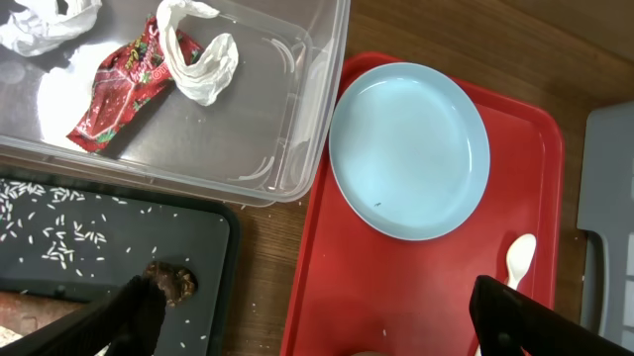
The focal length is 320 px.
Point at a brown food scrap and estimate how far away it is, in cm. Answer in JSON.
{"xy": [174, 278], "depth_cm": 26.6}
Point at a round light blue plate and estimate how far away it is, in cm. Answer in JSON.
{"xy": [410, 158], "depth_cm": 34.7}
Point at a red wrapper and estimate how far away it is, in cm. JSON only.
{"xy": [133, 75], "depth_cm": 27.2}
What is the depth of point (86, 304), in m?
0.258
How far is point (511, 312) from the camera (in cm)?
7.5
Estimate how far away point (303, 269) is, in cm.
30.1
